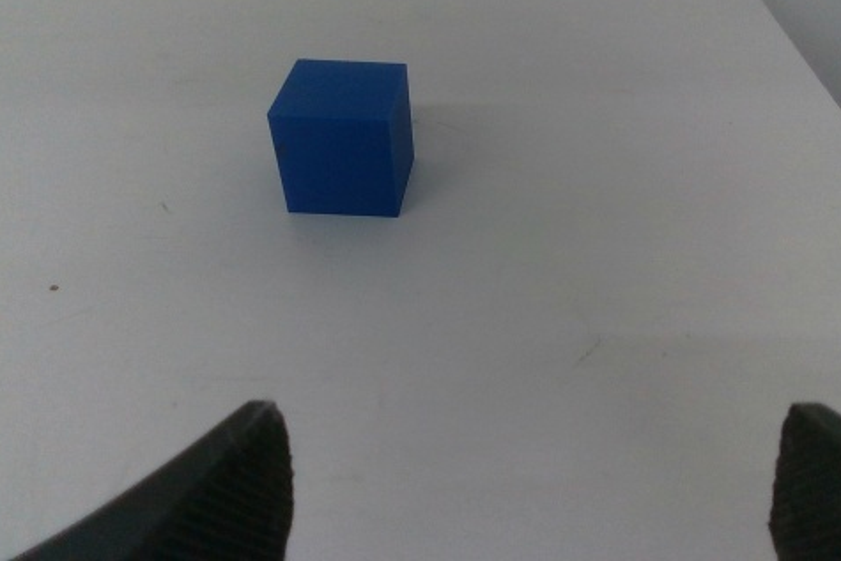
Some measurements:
From the tips of the fingers, how far forward along the approach axis is the blue cube? Round it. Answer in a sentence.
Answer:
Moving straight along its axis, the tool tip reaches the level of the blue cube after 23 centimeters.
Where does the blue cube sit laterally compared with the fingertips? Round it. Answer in a sentence.
Answer:
The left/right displacement of the blue cube relative to the tool tip is 7 centimeters left.
